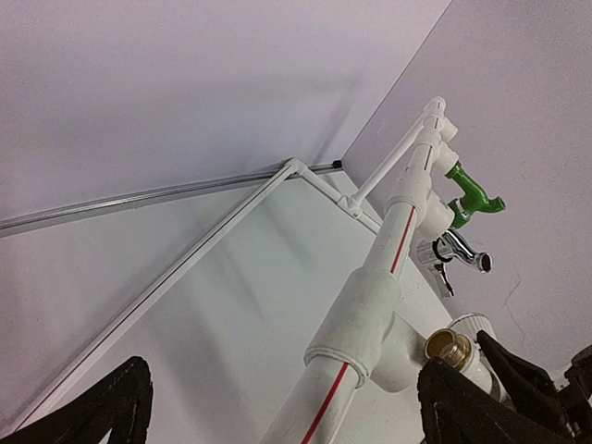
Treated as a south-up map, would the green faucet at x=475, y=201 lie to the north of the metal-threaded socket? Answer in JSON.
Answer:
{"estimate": "no"}
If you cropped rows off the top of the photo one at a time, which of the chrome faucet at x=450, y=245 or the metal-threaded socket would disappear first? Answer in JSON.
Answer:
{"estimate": "the chrome faucet"}
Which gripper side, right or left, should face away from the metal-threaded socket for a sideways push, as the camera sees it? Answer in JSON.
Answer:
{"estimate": "left"}
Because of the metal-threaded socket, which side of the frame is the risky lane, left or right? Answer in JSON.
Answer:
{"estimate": "right"}
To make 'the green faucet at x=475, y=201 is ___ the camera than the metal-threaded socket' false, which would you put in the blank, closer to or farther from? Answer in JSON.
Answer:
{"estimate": "closer to"}
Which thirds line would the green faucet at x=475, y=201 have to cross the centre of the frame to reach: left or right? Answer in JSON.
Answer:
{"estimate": "left"}
